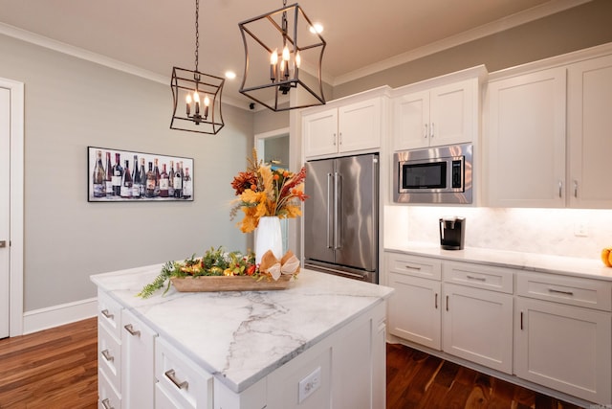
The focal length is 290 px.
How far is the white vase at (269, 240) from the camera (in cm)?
151.0
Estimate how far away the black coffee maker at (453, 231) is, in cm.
265.8
